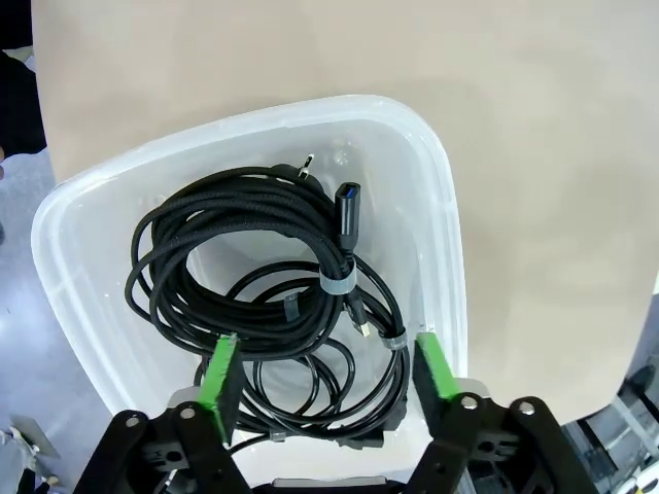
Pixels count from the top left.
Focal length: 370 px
Given pixel <71, 161> and pixel <422, 210>, the farther one from the lens is pixel <71, 161>.
Pixel <180, 252> and the bin @ <444, 205> sit about 13.7cm from each other.
From where the picture was taken, the bin @ <444, 205> is about 15.8cm away.
